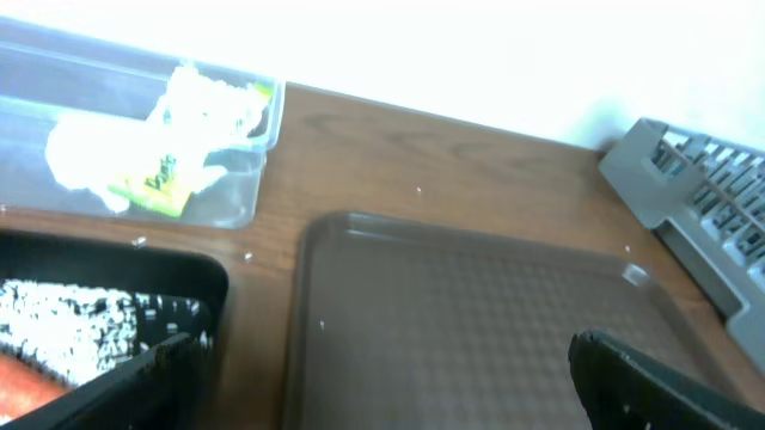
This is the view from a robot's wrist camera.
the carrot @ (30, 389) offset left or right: left by 18 centimetres
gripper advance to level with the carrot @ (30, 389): 6 centimetres
